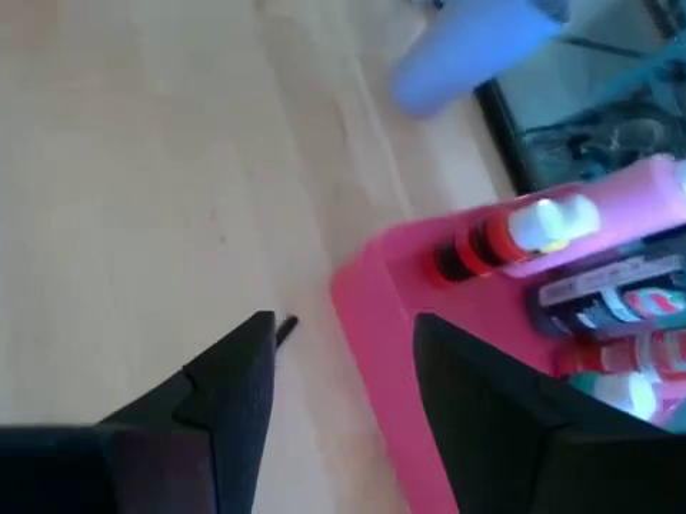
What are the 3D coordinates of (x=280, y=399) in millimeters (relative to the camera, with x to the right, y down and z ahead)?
(-36, 81, 264)

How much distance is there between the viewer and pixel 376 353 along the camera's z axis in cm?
27.7

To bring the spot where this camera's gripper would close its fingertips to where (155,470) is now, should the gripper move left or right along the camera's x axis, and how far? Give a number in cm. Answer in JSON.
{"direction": "left", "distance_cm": 1.9}

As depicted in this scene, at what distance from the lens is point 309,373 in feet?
0.919

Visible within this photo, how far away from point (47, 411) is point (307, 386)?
13.6cm

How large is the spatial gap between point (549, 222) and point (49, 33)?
0.320m

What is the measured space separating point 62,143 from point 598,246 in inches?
14.36

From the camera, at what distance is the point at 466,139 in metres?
0.458

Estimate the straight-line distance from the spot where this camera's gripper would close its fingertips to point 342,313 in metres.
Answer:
0.190

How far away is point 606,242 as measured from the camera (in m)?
0.352

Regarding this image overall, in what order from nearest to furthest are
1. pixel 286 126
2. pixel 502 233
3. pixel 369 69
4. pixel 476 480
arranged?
pixel 476 480
pixel 502 233
pixel 286 126
pixel 369 69

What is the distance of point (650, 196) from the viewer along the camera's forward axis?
315mm

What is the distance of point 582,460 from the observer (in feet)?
0.177

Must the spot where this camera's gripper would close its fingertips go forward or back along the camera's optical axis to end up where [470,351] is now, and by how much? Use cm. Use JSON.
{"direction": "back", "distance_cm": 2.5}

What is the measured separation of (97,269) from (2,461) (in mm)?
224

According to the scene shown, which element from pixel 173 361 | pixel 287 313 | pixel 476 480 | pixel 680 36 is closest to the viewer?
pixel 476 480

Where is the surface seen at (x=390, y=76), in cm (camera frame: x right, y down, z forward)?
(4.2, -16.2, 41.7)

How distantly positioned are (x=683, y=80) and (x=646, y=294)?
9.931ft

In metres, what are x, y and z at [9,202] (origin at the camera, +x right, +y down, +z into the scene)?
(-0.167, -0.028, 0.218)

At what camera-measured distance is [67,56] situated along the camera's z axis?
0.260m

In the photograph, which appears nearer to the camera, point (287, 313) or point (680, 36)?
point (287, 313)

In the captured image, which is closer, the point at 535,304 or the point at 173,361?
the point at 173,361

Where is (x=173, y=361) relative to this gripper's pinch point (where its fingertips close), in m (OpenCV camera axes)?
(-0.091, 0.038, 0.128)

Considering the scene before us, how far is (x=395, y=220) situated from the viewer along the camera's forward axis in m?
0.365

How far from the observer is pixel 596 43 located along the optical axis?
10.492 feet

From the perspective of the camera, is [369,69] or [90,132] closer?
[90,132]

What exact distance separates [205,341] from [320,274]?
9.1cm
